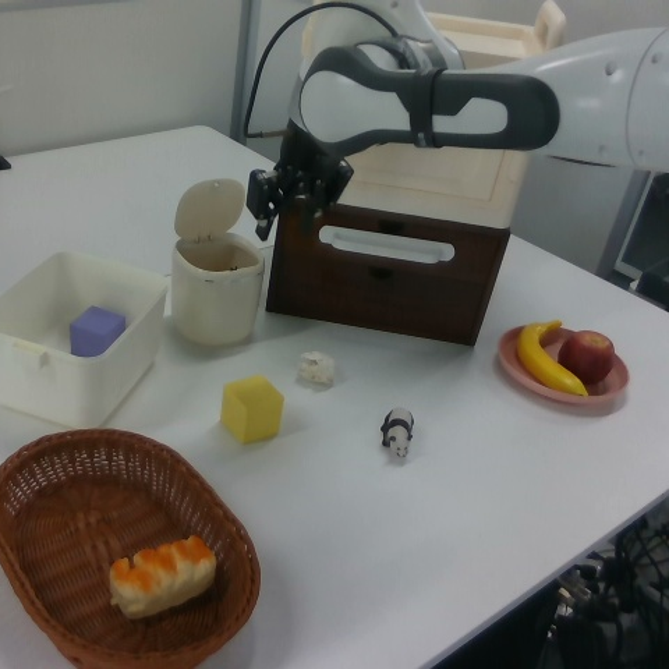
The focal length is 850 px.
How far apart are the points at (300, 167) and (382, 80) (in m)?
0.243
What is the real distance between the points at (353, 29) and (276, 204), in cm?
24.8
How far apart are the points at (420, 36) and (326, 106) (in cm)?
13.0
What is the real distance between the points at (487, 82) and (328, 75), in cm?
15.7
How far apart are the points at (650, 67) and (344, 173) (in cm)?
46.3
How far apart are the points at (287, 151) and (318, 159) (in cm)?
4.1
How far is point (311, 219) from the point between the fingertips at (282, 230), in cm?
4.1
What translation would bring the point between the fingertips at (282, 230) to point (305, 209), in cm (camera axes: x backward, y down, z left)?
0.6, -2.7, -3.0
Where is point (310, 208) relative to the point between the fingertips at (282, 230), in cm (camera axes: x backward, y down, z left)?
1.4, -2.7, -3.5
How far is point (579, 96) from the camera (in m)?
0.667
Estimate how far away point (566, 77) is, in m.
0.670
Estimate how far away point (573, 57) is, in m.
0.676
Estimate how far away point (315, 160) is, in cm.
98.4
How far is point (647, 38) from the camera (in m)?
0.653
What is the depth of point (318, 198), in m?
1.067
